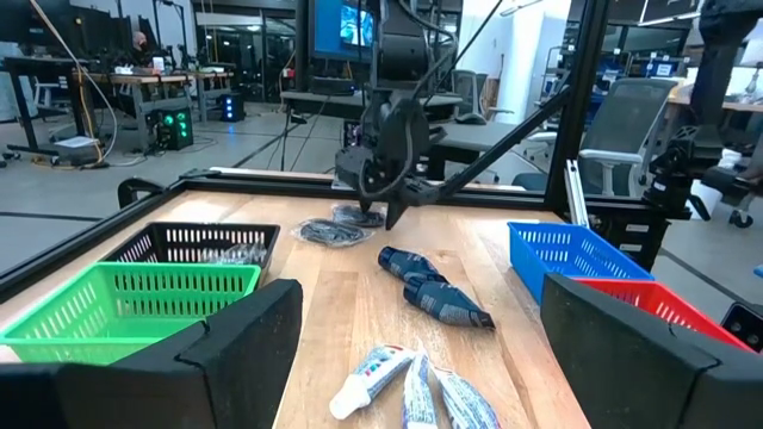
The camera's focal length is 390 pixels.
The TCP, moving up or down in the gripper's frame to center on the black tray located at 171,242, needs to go 5.0 inches down.
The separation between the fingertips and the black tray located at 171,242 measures 17.1 inches.
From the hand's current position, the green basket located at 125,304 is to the left.
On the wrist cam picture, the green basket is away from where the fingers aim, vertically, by 5.5 inches down.
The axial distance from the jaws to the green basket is 8.2 inches.
